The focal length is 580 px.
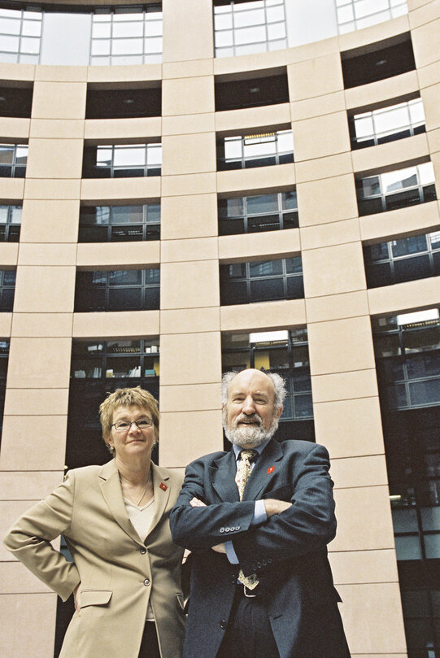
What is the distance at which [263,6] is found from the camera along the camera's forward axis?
1878 centimetres

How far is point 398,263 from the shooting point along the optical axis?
53.5 ft

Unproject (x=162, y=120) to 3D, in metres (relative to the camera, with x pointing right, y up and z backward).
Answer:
(-1.77, 6.37, -17.72)

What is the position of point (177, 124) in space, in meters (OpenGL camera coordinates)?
(-1.29, 6.25, -17.66)

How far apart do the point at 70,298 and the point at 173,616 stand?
13271mm

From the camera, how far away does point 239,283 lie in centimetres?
1722

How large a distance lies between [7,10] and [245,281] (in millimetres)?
11890

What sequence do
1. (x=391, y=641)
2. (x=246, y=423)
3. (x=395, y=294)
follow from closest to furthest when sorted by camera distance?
(x=246, y=423) < (x=391, y=641) < (x=395, y=294)

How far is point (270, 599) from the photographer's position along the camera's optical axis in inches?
127

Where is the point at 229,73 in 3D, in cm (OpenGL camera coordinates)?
(30, 786, -1783)

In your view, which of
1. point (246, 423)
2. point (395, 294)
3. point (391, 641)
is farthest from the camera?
point (395, 294)

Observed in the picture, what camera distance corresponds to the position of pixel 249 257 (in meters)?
16.5

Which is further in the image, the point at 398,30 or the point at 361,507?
the point at 398,30

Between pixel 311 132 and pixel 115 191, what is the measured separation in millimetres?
6062

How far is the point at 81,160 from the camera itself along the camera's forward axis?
687 inches

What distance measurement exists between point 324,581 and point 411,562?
12.4 m

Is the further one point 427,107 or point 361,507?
point 427,107

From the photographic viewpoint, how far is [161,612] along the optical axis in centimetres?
360

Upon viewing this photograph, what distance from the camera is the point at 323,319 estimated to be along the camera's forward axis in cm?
1531

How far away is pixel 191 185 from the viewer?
1703 cm

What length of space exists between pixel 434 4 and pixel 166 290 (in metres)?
11.0

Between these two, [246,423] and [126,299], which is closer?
[246,423]

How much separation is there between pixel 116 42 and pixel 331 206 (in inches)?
362
